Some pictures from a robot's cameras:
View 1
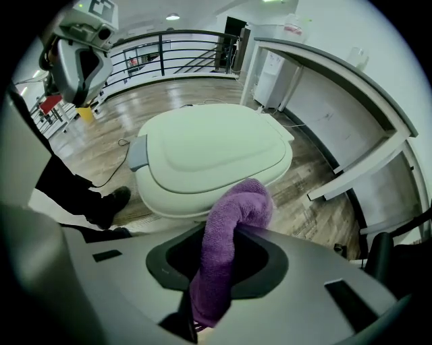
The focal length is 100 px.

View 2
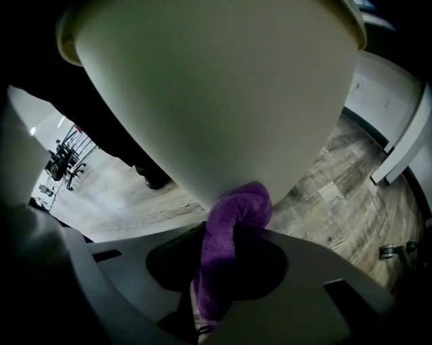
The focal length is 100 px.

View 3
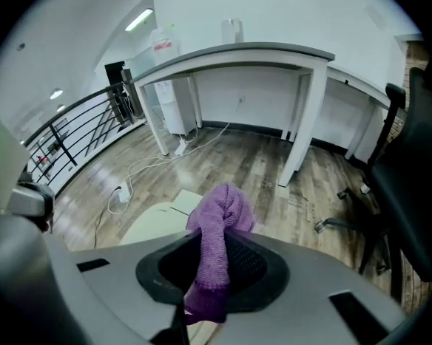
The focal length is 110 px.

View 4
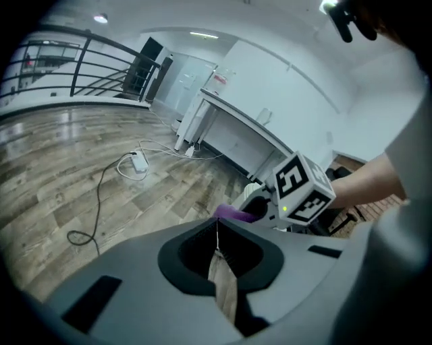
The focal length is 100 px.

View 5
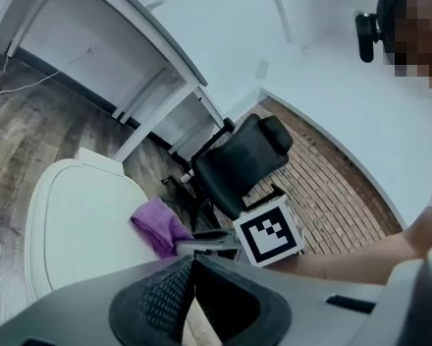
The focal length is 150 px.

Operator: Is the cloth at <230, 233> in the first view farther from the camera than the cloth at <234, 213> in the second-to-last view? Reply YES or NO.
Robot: NO
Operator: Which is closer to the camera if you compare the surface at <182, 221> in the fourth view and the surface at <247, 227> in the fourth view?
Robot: the surface at <247, 227> in the fourth view
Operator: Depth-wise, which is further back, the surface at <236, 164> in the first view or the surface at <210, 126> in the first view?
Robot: the surface at <210, 126> in the first view
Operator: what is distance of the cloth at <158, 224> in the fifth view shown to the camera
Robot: 22.8 centimeters
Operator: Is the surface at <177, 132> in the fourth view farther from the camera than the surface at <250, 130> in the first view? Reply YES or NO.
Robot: YES
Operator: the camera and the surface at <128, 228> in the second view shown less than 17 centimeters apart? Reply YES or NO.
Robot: NO
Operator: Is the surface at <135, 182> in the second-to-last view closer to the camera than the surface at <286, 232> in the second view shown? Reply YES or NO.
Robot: NO
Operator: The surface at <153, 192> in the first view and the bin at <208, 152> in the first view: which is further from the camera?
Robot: the bin at <208, 152> in the first view
